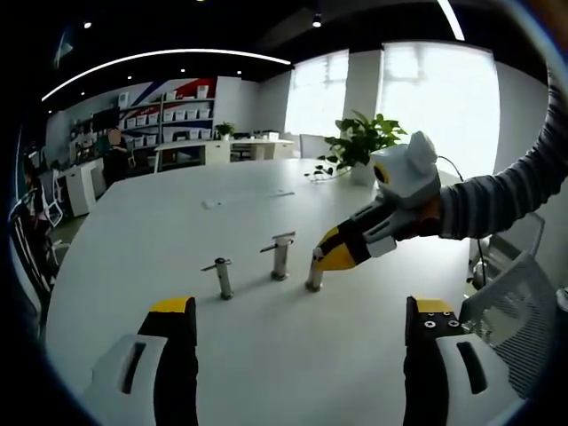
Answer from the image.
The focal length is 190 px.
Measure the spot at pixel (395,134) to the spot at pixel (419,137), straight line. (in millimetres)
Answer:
Approx. 725 millimetres.
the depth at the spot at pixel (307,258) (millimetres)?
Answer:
Approx. 329 millimetres.
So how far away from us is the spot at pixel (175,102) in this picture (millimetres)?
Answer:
Approx. 3456 millimetres.
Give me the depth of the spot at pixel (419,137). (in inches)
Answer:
Approx. 5.9 inches.
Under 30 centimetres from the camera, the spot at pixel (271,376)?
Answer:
Yes.
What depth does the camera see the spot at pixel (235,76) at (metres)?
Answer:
Approx. 4.126 metres.
